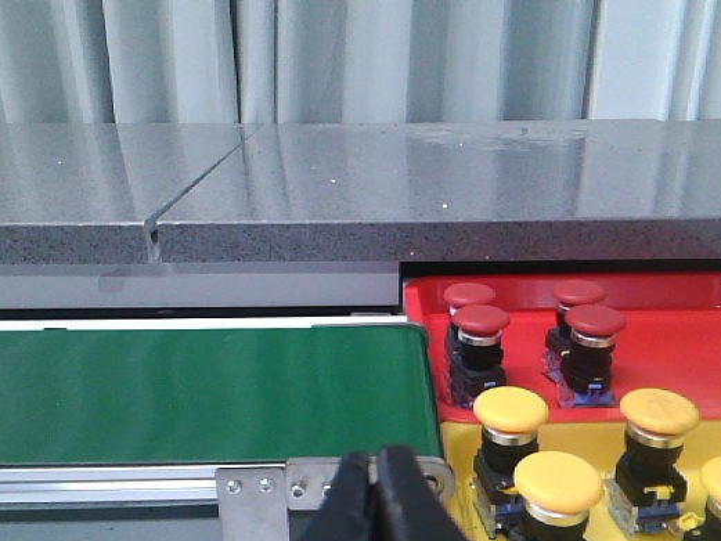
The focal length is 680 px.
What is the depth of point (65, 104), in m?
1.228
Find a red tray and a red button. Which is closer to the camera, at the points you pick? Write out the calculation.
Red tray: at (718, 339), depth ≈ 59.0 cm
Red button: at (476, 318), depth ≈ 45.6 cm
Comparison: 45.6 < 59.0
Answer: red button
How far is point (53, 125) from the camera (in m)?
1.151
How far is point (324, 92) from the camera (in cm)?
122.0
